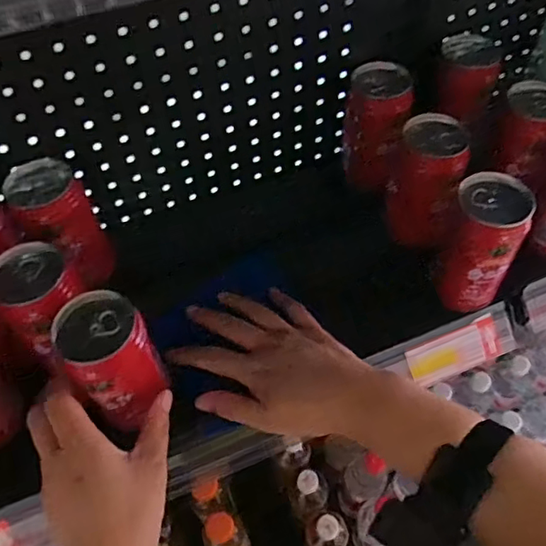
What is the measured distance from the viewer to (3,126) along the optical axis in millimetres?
447

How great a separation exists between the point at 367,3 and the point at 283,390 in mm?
354

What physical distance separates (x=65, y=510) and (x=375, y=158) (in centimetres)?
41.8

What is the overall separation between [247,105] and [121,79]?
123mm

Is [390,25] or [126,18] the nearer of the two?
[126,18]

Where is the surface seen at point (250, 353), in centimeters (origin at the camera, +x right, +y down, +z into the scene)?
(-1.8, 6.7, 45.2)

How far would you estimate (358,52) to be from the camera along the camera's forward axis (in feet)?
1.739

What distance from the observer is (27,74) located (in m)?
0.423

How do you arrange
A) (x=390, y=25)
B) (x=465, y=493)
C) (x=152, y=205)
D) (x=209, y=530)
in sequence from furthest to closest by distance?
(x=209, y=530) > (x=152, y=205) > (x=390, y=25) > (x=465, y=493)

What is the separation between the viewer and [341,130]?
0.595 meters

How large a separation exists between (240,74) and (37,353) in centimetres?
29.8

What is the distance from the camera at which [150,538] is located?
350 millimetres

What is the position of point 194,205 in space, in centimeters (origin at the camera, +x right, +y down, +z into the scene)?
(-8.6, -7.4, 59.7)

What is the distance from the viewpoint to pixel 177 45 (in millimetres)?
453

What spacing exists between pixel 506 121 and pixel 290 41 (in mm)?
226

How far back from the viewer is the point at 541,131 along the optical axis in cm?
51.3

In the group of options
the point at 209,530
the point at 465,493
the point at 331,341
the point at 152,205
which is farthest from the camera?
the point at 209,530

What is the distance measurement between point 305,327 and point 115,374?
167 mm

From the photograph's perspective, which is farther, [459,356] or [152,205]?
[152,205]

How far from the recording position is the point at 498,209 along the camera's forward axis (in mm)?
439

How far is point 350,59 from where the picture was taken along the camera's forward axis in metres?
0.533

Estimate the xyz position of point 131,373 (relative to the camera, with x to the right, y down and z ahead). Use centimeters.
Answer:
(-10.1, 7.2, 39.0)

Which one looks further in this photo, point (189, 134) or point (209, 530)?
point (209, 530)
